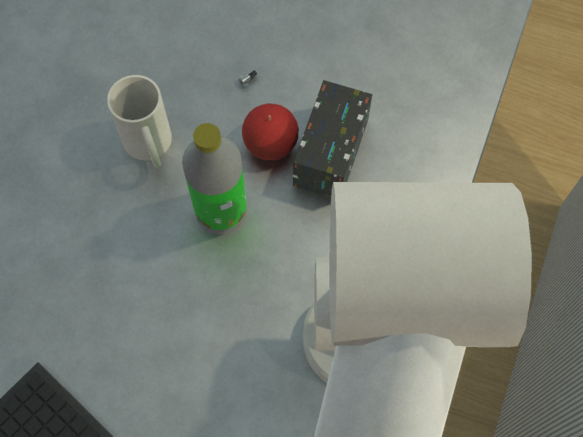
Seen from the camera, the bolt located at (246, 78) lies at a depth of 126.4 cm.
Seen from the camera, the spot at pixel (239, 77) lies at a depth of 126.2 cm.
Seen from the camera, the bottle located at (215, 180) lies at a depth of 104.5 cm.
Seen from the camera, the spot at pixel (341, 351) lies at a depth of 56.5 cm.
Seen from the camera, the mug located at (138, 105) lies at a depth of 121.8 cm.
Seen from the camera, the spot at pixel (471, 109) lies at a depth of 125.9 cm.
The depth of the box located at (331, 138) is 116.1 cm.
